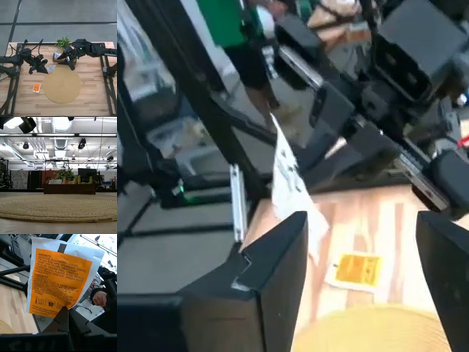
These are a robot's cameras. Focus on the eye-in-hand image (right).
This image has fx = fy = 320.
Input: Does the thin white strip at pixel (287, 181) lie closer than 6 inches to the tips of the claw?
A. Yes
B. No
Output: A
